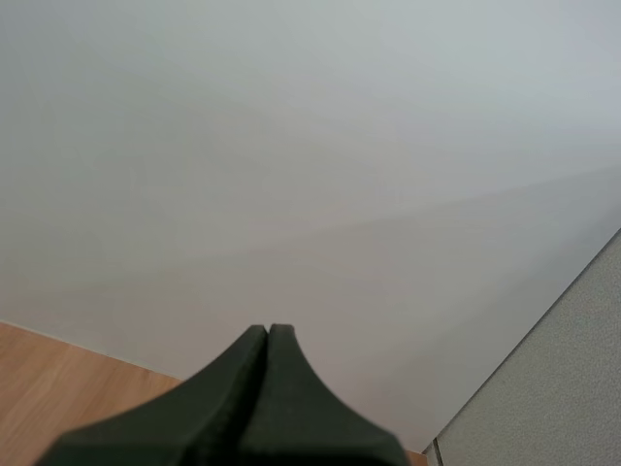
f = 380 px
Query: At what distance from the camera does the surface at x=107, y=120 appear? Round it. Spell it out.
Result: Forty-three centimetres
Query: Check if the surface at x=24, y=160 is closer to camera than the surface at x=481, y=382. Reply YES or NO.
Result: YES
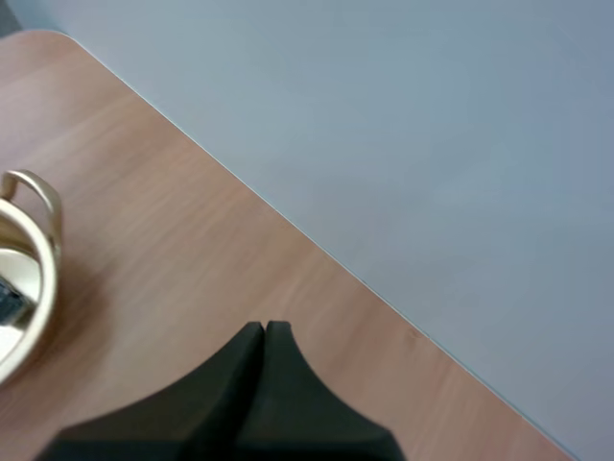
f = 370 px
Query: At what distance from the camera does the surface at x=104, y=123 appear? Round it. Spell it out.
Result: Forty centimetres
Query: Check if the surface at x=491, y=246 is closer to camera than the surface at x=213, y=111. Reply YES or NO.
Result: YES
